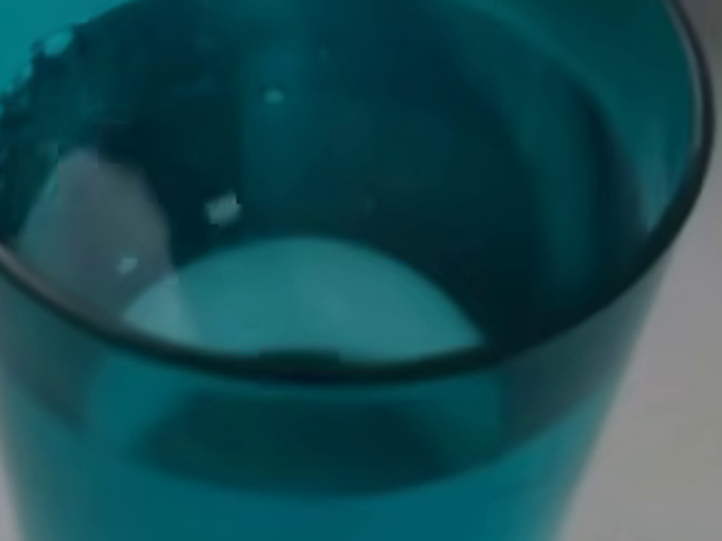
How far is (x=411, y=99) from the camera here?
0.17 m

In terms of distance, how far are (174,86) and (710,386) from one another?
0.10 metres

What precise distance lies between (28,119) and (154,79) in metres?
0.02

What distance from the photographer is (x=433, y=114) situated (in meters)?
0.18

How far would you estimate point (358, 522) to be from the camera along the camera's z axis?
0.13m

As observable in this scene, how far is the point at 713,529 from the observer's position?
219mm

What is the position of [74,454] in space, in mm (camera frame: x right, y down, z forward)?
(-25, 16, 133)

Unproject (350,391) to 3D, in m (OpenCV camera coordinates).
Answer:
(-0.001, 0.009, 0.114)

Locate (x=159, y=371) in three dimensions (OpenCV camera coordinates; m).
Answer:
(-0.015, 0.008, 0.115)

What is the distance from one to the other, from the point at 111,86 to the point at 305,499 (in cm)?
5.8

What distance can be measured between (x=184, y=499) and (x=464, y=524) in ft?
0.09

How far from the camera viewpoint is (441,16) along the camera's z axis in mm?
166

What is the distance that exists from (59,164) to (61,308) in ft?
0.17

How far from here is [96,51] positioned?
0.525ft

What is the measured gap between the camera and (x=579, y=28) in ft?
0.52

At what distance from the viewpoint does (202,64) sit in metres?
0.17

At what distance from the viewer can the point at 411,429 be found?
121mm
